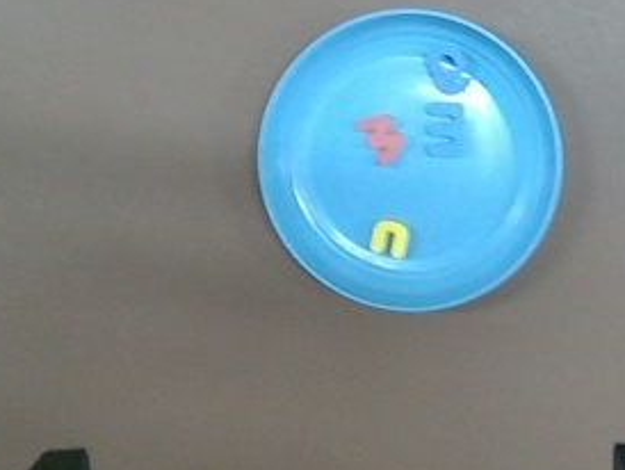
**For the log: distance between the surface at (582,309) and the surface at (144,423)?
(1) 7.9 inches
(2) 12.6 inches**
(2) 12.6 inches

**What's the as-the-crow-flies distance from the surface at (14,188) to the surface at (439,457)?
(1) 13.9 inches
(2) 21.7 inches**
(1) 13.9 inches

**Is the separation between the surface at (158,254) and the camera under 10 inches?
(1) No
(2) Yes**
(1) No

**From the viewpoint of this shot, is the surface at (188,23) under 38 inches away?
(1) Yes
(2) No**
(1) Yes

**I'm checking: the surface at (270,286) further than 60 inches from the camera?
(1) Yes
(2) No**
(2) No

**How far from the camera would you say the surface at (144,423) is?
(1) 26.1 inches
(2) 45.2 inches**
(1) 26.1 inches

